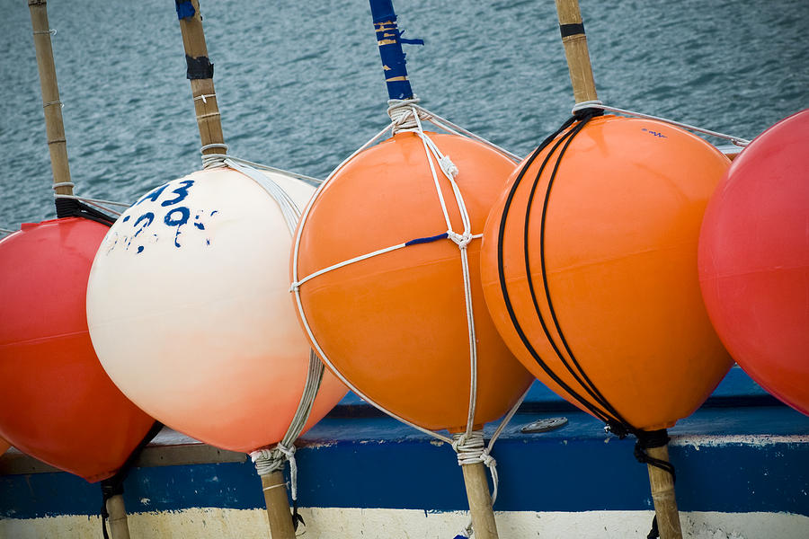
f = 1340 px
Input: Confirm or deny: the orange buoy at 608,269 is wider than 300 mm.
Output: No.
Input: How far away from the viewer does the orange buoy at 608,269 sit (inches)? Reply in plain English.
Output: Seen from the camera, the orange buoy at 608,269 lies at a depth of 55.5 in.
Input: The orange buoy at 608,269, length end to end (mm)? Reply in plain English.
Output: Measured end to end, the orange buoy at 608,269 is approximately 330 mm.
